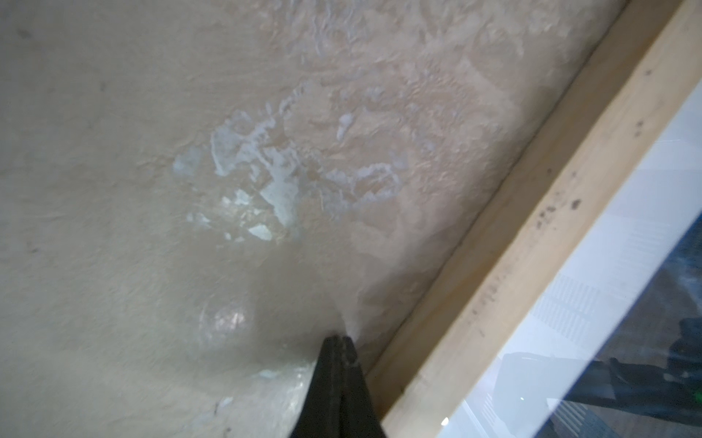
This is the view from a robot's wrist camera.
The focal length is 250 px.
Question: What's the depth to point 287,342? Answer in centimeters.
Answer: 9.6 cm

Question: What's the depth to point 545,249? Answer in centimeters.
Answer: 8.1 cm

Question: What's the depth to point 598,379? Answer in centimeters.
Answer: 10.7 cm

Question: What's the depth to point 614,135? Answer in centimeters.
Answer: 7.5 cm

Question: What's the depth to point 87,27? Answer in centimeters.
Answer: 7.6 cm

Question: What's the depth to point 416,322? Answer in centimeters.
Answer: 9.3 cm

